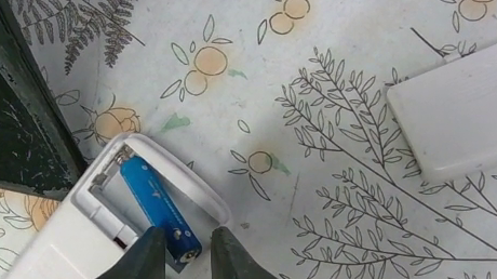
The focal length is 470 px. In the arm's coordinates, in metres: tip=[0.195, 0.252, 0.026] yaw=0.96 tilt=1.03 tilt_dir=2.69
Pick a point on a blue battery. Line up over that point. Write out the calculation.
Blue battery: pixel (142, 180)
Spot straight below the gripper: (191, 238)
Error right in the image ~ -0.018 m
Error up in the image ~ 0.020 m
Image right, in the arm's axes = (cos(yaw), sin(yaw)) = (cos(0.96), sin(0.96)) = (0.574, 0.819)
Image up, in the arm's axes = (-sin(yaw), cos(yaw)) = (-0.819, 0.574)
Move = error right * image right + error up * image up = -0.018 * (0.574, 0.819) + 0.020 * (-0.819, 0.574) = (-0.027, -0.003) m
New position = tip + move = (0.195, 0.252) + (-0.027, -0.003) = (0.168, 0.249) m
Length of the move = sqrt((-0.027)**2 + (-0.003)**2) = 0.027 m
Lined up already (within 0.02 m)? 0.027 >= 0.02, so no
